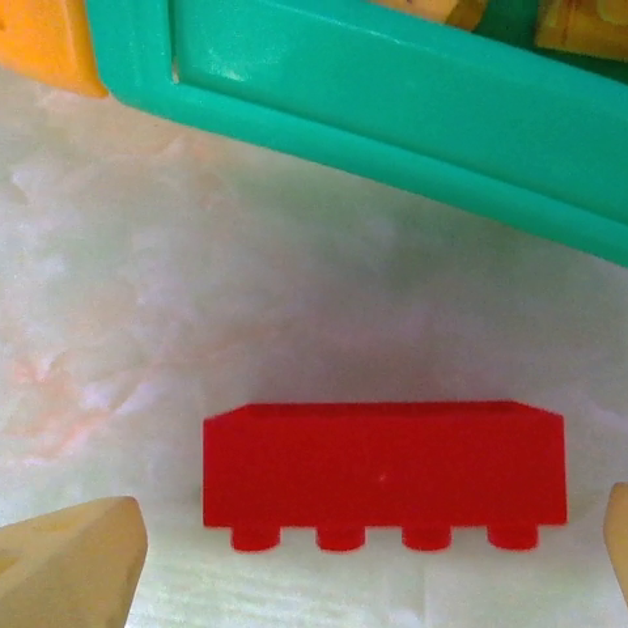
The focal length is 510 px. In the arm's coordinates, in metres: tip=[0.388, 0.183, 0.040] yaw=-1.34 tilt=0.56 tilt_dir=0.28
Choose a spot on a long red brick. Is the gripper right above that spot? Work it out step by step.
Long red brick: pixel (383, 465)
Going straight down, the gripper lands at: (373, 514)
Gap right in the picture ≈ 0.002 m
Gap up in the picture ≈ 0.010 m
Picture right, in the arm's axes = (cos(yaw), sin(yaw)) = (cos(-1.34), sin(-1.34)) = (0.229, -0.973)
Picture up, in the arm's axes = (-sin(yaw), cos(yaw)) = (0.973, 0.229)
Move = gap right × picture right + gap up × picture up = 0.002 × (0.229, -0.973) + 0.010 × (0.973, 0.229) = (0.010, 0.000) m
Target = tip + move = (0.388, 0.183) + (0.010, 0.000) = (0.398, 0.183) m
Distance to move = √(0.010² + 0.000²) = 0.010 m
Lined up (within 0.02 m)? 0.010 < 0.02, so yes
